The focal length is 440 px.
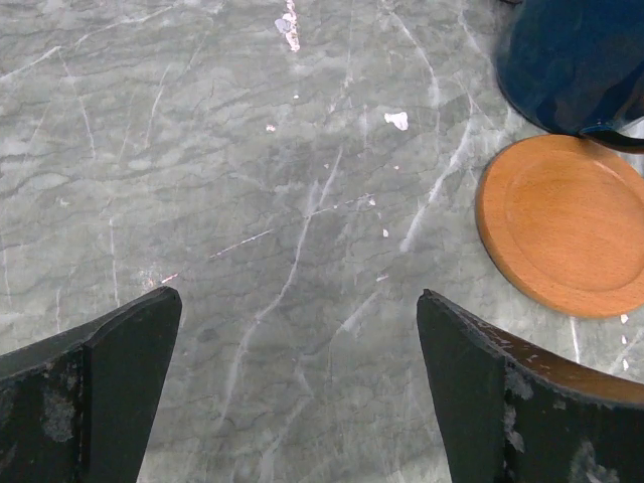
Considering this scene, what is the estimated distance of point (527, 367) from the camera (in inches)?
3.18

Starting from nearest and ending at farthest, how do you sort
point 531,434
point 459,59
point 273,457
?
point 531,434, point 273,457, point 459,59

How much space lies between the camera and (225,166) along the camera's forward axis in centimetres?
20.0

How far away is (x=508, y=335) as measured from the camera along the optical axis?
0.101m

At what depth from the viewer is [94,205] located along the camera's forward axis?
0.188m

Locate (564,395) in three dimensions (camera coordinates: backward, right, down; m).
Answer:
(-0.063, 0.035, 0.022)

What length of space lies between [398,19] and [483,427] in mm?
223

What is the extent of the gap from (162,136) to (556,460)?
0.195 metres

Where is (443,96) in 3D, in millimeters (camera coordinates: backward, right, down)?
(-227, 63, -75)

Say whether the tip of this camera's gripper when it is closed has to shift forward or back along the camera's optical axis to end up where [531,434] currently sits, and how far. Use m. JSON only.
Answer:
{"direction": "back", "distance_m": 0.078}

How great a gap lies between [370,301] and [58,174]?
149mm

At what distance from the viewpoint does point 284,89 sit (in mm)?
219

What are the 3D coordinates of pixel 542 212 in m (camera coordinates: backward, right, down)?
(-0.200, 0.101, -0.013)

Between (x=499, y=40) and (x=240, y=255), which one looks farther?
(x=499, y=40)

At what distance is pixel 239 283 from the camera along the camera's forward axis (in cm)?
18.2

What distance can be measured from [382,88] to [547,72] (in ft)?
0.249

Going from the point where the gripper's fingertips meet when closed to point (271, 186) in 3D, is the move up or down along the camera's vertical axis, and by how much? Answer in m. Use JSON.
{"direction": "up", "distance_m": 0.043}

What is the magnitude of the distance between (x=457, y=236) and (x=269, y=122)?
0.342ft

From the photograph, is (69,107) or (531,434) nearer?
(531,434)

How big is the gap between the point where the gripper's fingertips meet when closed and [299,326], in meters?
0.033

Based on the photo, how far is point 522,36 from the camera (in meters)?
0.203

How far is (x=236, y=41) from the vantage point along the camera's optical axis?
0.227 metres

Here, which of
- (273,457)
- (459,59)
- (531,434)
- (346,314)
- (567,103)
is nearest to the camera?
(531,434)

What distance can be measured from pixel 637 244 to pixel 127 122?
243 millimetres

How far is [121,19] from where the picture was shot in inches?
8.85

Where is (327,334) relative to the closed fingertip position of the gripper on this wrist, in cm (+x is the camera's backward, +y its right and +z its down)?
(-2.8, 1.1, 2.0)
